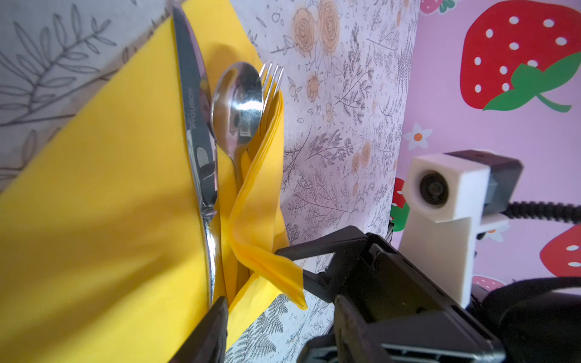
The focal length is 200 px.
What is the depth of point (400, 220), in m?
0.597
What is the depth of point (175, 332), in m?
0.116
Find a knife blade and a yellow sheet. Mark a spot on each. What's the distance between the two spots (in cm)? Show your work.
Knife blade: at (196, 97), depth ≈ 10.1 cm
Yellow sheet: at (103, 290), depth ≈ 8.6 cm
Gap in the image plane ≈ 8.9 cm
Depth gap = 10.1 − 8.6 = 1.5 cm
Total distance = √(gap in the image plane² + depth gap²) = √(8.9² + 1.5²) = 9.0 cm
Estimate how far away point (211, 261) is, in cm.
12.5
